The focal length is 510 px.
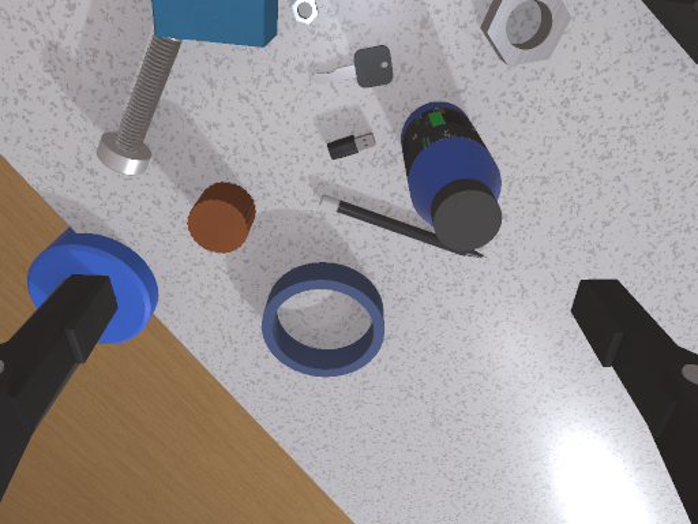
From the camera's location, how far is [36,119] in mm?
332

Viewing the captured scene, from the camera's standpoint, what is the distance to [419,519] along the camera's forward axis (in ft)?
1.773

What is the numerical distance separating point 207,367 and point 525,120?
0.314 meters

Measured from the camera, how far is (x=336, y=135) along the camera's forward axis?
33.2 centimetres

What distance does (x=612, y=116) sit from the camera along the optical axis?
0.320 metres

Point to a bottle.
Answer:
(451, 176)

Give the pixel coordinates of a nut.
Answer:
(301, 18)

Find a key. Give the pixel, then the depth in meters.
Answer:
(363, 68), 0.307 meters

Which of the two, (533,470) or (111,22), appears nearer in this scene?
(111,22)

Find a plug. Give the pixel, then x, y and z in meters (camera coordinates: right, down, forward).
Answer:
(351, 145), at (0.001, -0.073, 0.324)

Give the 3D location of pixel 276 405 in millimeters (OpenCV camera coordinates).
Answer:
(-65, 128, 460)

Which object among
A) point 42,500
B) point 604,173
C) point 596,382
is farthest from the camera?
point 42,500

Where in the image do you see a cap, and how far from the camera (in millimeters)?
[221, 217], 331 millimeters

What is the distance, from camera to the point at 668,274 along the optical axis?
37.8cm

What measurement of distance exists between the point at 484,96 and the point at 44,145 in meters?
0.287

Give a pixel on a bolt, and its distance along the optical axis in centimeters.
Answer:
[139,111], 30.6 centimeters

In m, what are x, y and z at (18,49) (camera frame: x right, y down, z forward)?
(-0.199, -0.128, 0.310)

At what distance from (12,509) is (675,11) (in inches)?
94.04

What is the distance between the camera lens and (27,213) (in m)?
1.258

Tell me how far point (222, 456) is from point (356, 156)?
1.598 metres

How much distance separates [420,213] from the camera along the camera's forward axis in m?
0.261

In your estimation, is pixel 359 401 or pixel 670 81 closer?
pixel 670 81

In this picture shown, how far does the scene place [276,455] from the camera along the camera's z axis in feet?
5.556
